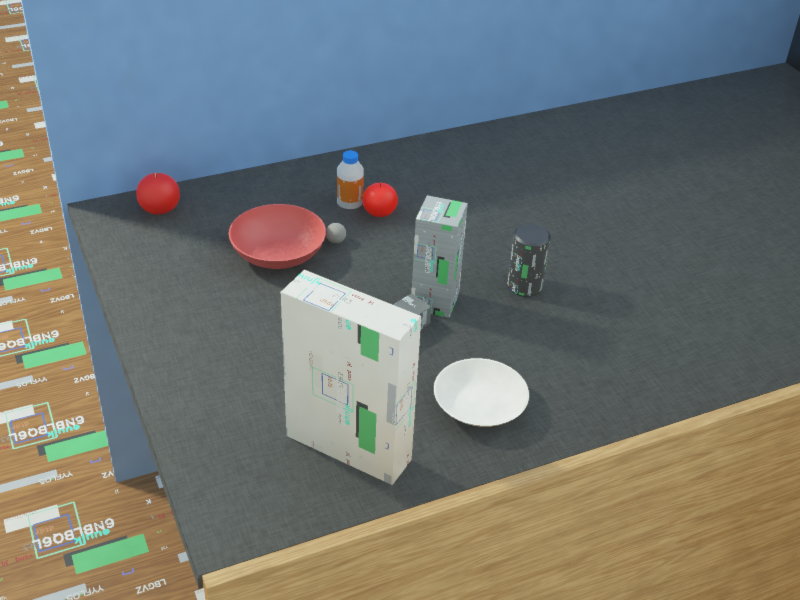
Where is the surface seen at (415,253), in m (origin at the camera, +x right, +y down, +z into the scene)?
(0.027, -0.080, 1.858)

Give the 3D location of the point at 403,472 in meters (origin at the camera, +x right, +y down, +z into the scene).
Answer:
(0.005, 0.263, 1.645)

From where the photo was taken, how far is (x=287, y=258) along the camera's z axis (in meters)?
2.036

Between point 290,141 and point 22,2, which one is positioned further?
point 290,141

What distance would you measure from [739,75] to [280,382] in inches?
60.78

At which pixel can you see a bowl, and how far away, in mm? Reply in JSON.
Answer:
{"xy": [277, 235], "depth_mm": 2088}

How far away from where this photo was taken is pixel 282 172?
7.442 feet

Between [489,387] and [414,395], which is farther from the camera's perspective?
[489,387]

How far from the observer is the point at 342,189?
7.054 ft

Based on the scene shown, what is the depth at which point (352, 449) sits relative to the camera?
63.96 inches

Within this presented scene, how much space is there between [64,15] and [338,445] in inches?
36.60

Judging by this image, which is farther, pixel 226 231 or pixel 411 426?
pixel 226 231

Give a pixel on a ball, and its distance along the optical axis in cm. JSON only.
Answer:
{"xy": [335, 233], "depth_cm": 205.7}

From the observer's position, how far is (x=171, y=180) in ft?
6.918

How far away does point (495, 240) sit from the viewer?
2.112m

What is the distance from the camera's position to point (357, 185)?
2145 mm

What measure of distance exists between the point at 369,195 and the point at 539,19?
59.3cm

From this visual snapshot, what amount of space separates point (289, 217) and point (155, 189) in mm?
264

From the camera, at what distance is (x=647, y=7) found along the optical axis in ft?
8.053
